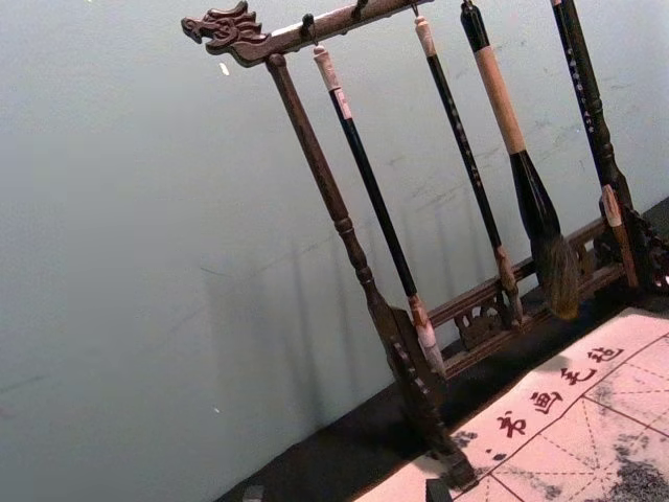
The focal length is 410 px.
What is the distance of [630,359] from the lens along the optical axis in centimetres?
24.0

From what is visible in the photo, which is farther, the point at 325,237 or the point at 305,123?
the point at 325,237

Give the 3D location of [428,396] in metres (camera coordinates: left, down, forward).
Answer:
(-0.054, 0.090, 0.242)

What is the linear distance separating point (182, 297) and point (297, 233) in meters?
0.103

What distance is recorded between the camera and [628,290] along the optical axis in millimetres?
290

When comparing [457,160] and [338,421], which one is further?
[457,160]

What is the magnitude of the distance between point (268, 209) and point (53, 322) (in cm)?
17.5

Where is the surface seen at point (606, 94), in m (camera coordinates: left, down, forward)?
(-0.305, -0.169, 0.459)

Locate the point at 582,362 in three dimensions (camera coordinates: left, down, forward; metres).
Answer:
(-0.154, 0.073, 0.255)

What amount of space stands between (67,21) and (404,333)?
12.35 inches

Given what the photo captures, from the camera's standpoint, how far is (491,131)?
399mm

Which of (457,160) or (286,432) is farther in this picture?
(457,160)

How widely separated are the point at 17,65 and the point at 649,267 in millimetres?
459

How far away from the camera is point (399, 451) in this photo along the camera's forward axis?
263 mm

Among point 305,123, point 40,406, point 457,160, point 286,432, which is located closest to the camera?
point 305,123

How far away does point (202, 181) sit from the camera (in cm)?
31.6

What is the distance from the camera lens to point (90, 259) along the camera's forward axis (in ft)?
0.972

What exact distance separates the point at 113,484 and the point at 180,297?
15.0cm

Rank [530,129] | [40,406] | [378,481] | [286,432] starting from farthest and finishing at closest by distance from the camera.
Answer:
1. [530,129]
2. [286,432]
3. [40,406]
4. [378,481]

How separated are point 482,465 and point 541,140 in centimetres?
34.6

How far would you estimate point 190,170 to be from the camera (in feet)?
1.025

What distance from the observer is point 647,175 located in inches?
19.19

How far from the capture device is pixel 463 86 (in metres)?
0.394
